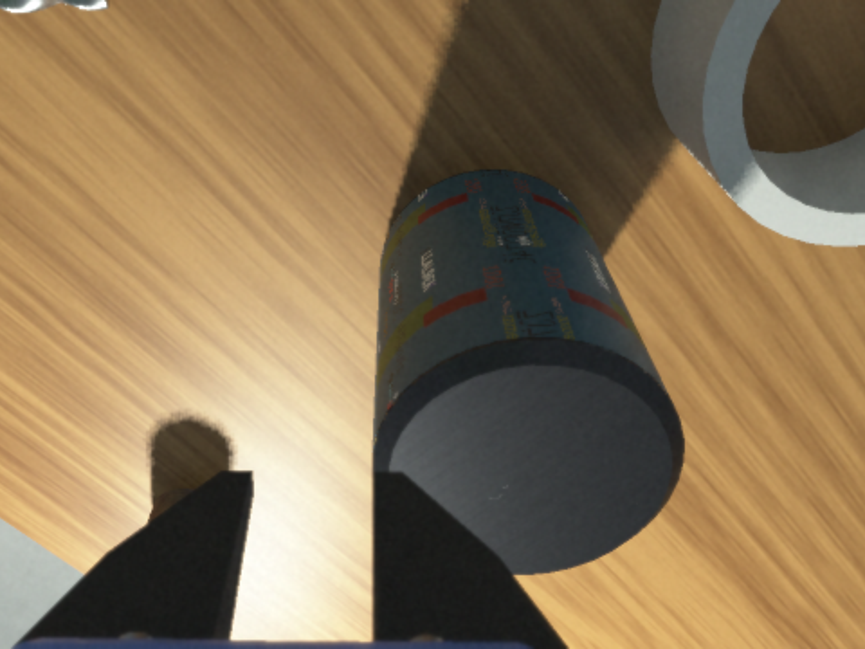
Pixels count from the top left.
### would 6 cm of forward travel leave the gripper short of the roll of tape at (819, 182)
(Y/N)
Y.

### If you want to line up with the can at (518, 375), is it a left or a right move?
Right.

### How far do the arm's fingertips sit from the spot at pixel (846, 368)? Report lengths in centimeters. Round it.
25 cm.

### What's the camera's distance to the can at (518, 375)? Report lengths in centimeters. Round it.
17 cm.

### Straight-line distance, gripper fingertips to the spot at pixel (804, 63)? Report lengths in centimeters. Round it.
20 cm.

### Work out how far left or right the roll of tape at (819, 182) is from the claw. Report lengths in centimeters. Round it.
14 cm to the right.

